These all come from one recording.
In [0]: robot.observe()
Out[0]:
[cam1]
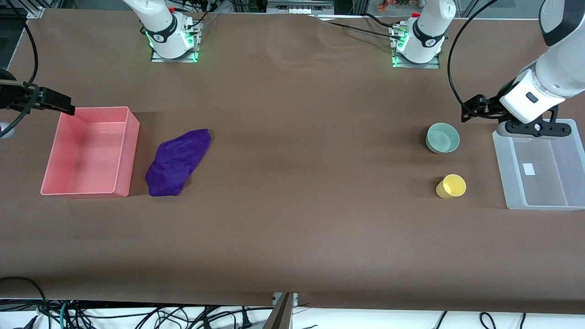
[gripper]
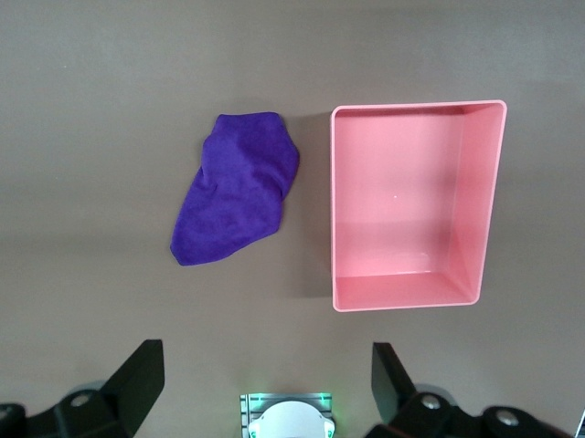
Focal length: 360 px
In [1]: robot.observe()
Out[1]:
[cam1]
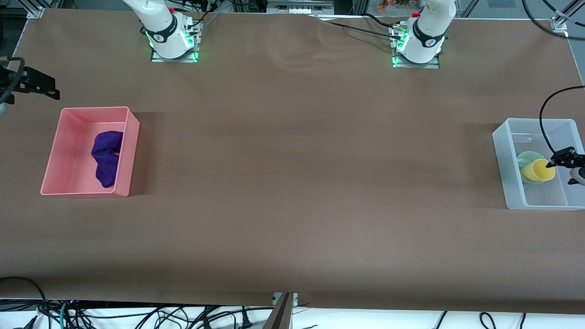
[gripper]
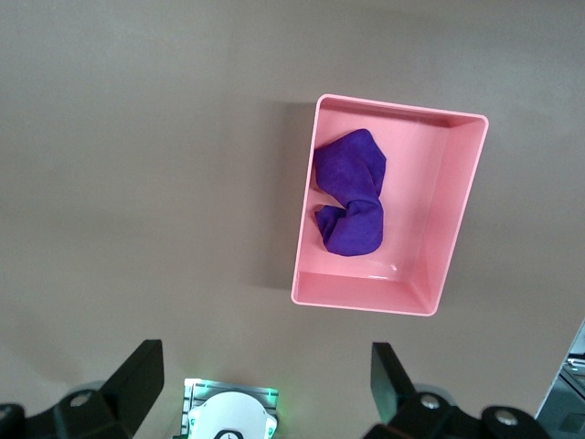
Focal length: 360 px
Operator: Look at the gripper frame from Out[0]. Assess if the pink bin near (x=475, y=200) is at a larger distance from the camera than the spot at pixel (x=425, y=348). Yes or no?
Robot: No.
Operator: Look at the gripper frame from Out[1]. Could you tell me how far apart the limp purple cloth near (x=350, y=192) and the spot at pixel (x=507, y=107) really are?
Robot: 301 mm.
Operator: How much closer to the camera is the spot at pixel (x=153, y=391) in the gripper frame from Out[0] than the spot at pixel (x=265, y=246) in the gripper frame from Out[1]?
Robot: 504 mm.
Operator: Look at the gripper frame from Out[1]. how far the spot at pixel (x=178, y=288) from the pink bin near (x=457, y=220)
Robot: 503 mm.
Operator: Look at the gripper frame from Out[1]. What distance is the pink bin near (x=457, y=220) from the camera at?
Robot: 535 mm.
